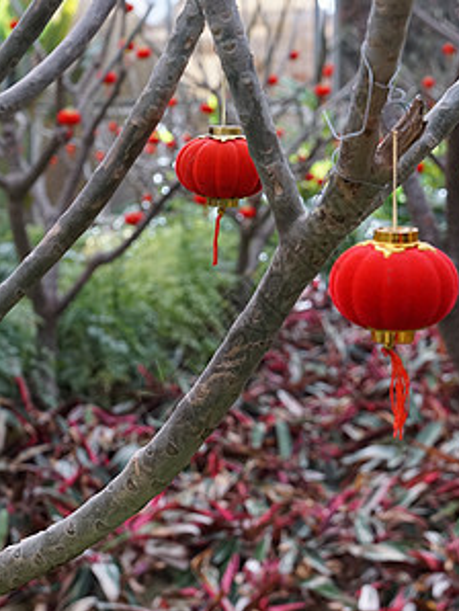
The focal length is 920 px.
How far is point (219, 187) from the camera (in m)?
1.11
